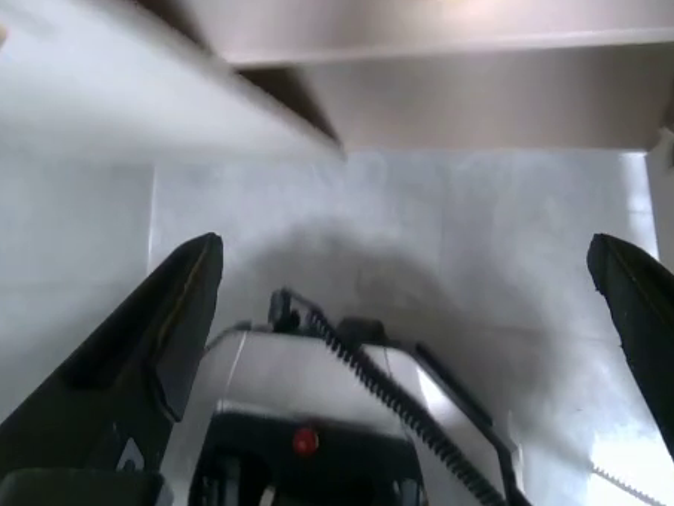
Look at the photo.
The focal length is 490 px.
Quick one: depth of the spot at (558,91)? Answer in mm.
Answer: ~557 millimetres
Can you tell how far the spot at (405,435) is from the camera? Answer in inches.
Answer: ~20.0 inches
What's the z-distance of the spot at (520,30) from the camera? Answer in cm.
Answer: ~32.2 centimetres
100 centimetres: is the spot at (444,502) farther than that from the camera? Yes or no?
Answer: no
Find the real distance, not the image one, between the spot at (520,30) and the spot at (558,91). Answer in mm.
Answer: ~275 millimetres
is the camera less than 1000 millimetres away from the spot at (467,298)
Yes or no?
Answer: yes
